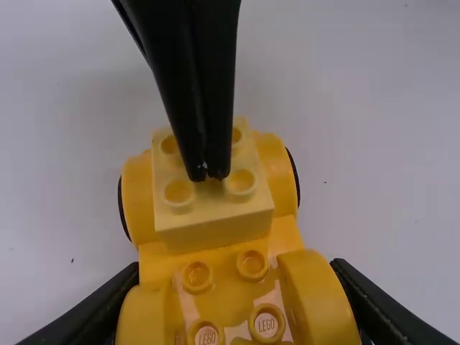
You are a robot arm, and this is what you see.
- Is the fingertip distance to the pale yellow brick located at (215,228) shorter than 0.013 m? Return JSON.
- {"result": false}
